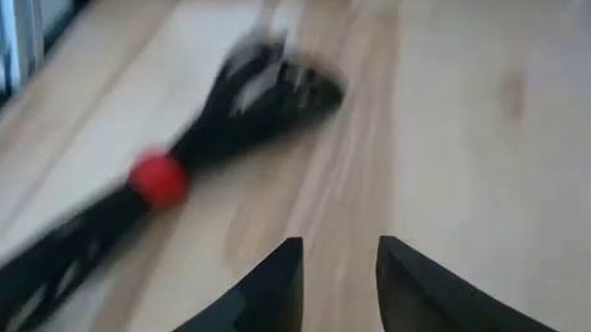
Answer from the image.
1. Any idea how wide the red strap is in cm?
2.4 centimetres.
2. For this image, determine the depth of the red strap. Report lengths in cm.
16.5 centimetres.
